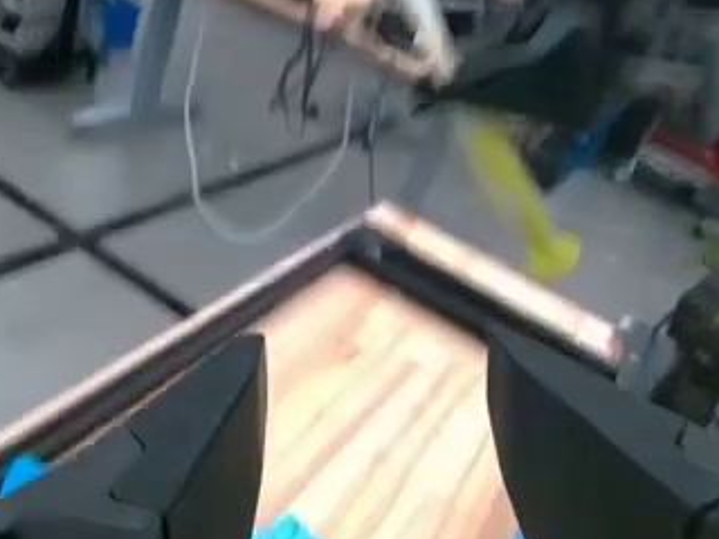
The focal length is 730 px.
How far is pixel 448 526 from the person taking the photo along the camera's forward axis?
0.531 meters

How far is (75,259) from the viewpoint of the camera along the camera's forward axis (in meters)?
2.033

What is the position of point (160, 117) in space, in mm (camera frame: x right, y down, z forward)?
(-842, -641, 3007)

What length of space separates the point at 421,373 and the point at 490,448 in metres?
0.094

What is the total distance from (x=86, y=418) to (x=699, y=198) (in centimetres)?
419.9

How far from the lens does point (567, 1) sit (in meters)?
0.382

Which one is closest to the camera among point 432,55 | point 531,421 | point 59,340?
point 531,421

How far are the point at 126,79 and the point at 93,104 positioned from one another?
0.370m

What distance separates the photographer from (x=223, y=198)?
2.632 meters

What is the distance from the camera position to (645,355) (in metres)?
0.788

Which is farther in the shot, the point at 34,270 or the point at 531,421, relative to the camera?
the point at 34,270

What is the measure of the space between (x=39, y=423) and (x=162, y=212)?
2031 millimetres

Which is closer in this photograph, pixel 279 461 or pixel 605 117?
pixel 605 117

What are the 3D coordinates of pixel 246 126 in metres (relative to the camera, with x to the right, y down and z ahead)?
(-0.515, -0.643, 3.236)

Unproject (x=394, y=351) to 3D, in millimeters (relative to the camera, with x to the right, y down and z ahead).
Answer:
(31, 77, 691)

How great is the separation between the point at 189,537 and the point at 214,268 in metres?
2.228

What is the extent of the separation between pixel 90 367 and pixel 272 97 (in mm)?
2238

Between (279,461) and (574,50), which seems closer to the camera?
(574,50)

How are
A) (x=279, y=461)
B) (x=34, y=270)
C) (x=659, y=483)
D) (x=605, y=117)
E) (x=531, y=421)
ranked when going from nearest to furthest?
(x=659, y=483) → (x=531, y=421) → (x=605, y=117) → (x=279, y=461) → (x=34, y=270)

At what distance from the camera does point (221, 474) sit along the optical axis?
0.076 metres

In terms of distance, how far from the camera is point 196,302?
2073mm

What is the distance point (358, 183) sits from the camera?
314.8cm

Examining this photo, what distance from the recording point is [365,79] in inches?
152.96
